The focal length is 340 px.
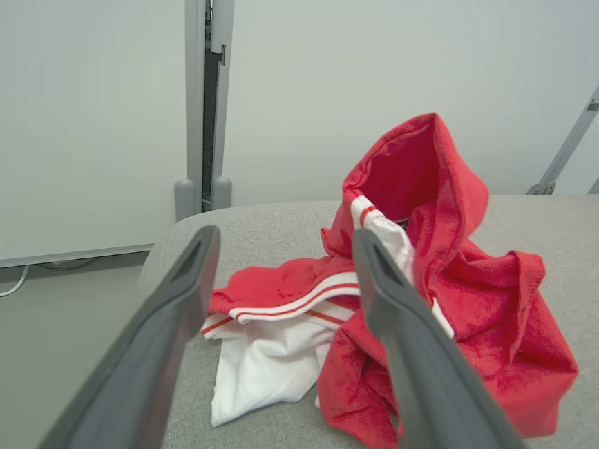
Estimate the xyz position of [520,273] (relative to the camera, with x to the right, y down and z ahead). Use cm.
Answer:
(12.3, 2.7, 18.9)

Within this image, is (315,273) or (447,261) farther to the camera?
(315,273)

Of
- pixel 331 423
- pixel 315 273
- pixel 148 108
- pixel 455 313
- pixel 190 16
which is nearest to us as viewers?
pixel 455 313

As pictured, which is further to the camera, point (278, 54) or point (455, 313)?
point (278, 54)

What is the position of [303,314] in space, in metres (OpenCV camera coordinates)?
(0.002, 0.063, 0.236)

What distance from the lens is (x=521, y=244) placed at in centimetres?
44.3

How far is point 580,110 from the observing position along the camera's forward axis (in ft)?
3.15

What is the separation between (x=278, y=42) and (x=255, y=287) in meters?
0.50

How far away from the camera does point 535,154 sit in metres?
1.02

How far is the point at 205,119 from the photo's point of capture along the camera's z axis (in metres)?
0.64

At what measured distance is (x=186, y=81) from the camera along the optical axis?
1.906ft

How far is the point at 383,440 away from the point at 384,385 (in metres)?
0.03

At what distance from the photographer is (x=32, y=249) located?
0.65 m

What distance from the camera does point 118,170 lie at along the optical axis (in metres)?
0.63

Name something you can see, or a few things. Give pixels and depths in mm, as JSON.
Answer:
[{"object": "clothing", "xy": [472, 307], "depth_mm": 194}]

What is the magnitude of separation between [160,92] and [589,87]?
1.11 metres

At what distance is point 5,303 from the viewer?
65.0cm

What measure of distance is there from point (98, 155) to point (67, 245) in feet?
0.71
